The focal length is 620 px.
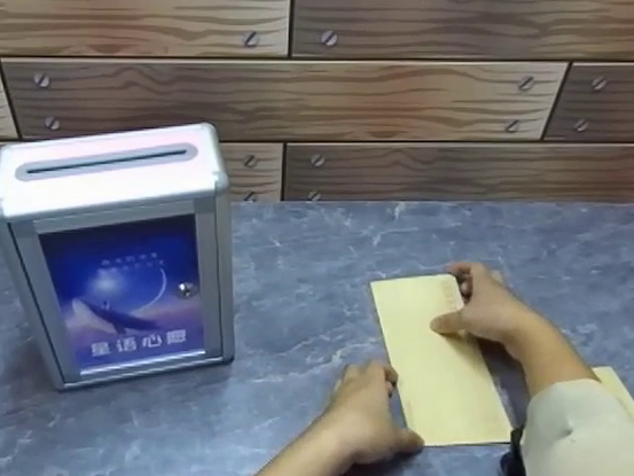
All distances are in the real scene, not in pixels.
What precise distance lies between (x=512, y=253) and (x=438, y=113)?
0.22 m

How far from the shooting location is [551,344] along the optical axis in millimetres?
640

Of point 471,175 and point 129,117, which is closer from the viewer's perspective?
point 129,117

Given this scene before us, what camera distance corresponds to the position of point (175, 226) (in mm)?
549

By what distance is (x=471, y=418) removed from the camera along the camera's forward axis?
693mm

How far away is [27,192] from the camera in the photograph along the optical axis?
49.8 centimetres

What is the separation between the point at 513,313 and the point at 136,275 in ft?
1.28

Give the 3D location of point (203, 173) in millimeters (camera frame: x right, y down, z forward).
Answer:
(-98, -56, 529)

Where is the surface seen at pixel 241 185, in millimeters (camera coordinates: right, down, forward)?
(-109, -77, 886)

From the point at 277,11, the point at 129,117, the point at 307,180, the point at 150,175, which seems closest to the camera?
the point at 150,175

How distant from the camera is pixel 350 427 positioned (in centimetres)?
56.6

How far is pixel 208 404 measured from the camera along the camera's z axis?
0.68 m

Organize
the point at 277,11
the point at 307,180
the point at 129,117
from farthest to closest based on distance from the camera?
1. the point at 307,180
2. the point at 129,117
3. the point at 277,11

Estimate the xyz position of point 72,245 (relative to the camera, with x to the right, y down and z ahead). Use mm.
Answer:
(-212, 7, 528)

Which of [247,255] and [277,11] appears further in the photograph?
[247,255]

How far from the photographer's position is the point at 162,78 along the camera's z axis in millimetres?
747

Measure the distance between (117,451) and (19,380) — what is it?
147 mm

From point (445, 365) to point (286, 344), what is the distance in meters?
0.18

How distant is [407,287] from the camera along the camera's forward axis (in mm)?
805

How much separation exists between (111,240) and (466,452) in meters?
0.42

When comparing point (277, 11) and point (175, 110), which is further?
point (175, 110)

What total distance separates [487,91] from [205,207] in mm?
449

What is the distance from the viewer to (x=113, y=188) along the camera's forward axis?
1.673ft
